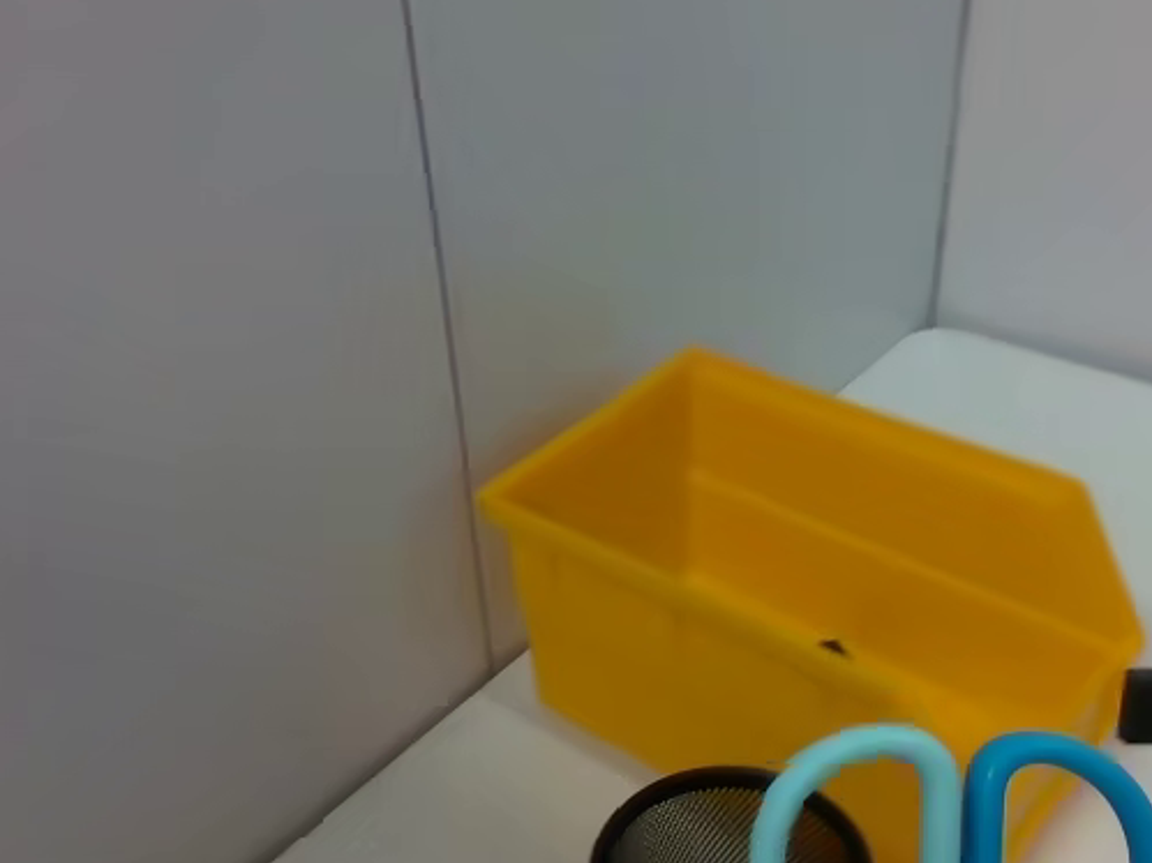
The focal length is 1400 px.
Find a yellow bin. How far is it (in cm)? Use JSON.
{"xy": [765, 564], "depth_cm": 63.7}
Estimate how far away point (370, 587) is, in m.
0.550
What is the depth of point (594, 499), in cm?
58.7
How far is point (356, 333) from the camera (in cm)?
49.6
